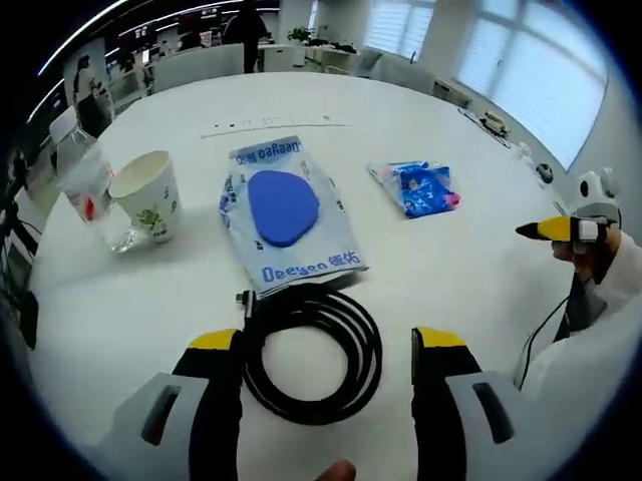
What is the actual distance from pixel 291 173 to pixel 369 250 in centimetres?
13.2

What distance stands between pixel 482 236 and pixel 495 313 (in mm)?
128

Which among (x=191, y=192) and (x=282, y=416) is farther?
(x=191, y=192)

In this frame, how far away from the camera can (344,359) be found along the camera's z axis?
15.2 cm

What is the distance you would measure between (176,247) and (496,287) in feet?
1.31

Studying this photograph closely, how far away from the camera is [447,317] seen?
18.7cm

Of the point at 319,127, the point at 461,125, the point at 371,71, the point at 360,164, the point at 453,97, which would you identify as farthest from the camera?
the point at 371,71

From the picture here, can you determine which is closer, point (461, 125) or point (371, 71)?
point (461, 125)

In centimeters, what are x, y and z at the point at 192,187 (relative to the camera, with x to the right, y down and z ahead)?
(-17.7, -6.6, 23.2)

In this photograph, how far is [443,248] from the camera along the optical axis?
242 millimetres

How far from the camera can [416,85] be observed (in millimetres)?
1075

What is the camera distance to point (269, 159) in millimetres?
264

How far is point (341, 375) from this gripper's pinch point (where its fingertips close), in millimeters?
64

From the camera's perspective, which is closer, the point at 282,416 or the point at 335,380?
the point at 282,416

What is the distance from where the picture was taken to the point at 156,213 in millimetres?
149

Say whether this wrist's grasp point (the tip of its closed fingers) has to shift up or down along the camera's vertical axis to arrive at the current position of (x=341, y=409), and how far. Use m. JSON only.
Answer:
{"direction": "down", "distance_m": 0.078}

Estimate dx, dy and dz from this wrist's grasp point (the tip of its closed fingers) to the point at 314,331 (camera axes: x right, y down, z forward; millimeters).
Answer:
(-8, 27, 39)

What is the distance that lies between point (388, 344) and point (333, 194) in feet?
0.55

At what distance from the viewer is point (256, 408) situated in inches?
4.57

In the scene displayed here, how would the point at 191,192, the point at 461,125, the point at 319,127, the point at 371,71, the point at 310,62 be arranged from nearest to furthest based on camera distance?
1. the point at 191,192
2. the point at 319,127
3. the point at 461,125
4. the point at 371,71
5. the point at 310,62

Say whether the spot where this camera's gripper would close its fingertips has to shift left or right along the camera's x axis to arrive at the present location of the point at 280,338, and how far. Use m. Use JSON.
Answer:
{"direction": "left", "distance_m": 0.035}

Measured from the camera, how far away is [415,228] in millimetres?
252

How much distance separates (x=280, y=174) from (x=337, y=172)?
0.275ft

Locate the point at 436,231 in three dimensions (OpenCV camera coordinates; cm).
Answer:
(14.6, -0.8, 25.6)

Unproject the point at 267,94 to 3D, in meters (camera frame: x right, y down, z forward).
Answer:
(-0.164, -0.391, 0.466)

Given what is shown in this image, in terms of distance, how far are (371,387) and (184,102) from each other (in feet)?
2.44

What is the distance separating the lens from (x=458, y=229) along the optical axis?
0.27 metres
